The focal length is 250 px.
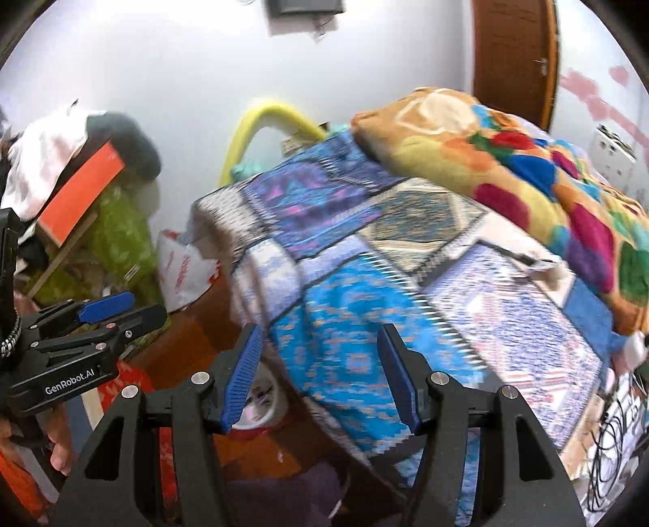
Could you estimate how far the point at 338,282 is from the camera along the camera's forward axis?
35.4cm

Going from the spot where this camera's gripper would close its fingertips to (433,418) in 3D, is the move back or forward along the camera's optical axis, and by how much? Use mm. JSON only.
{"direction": "back", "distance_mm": 68}

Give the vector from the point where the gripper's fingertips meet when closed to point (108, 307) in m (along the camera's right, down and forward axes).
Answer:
(-0.174, -0.004, 0.024)

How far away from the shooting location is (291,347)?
1.185ft

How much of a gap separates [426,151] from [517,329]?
0.444 metres

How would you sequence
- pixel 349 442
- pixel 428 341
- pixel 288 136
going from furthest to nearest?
pixel 288 136 > pixel 349 442 > pixel 428 341

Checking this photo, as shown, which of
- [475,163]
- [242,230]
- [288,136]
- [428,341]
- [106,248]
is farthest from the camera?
[288,136]

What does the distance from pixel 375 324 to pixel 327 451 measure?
1.692 ft

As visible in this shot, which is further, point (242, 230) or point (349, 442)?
point (242, 230)

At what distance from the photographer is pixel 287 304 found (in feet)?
1.204

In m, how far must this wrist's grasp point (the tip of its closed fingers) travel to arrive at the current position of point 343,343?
0.203

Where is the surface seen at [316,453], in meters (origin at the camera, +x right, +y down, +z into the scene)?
(0.001, 0.523, 0.567)

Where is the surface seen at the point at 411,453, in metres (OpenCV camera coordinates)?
(0.125, 0.244, 0.247)

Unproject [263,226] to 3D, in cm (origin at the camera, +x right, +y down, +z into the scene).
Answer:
(-8.6, -6.8, 39.7)

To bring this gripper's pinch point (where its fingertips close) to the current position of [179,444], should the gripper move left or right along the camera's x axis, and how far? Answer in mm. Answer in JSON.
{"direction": "left", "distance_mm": 38}

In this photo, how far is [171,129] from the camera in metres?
0.801

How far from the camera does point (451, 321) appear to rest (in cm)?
28.5

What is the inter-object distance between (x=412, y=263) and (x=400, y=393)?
29.9cm

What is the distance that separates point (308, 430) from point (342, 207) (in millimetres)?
608

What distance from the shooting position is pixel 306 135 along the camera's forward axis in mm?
1224

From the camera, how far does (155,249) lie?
0.866 meters

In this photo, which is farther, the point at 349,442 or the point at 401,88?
the point at 401,88

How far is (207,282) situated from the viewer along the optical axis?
98.0 cm

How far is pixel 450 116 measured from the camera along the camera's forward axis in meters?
0.542

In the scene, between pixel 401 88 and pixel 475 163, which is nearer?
pixel 475 163

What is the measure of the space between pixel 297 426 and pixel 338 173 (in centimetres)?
68.9

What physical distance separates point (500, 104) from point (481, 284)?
9.026 ft
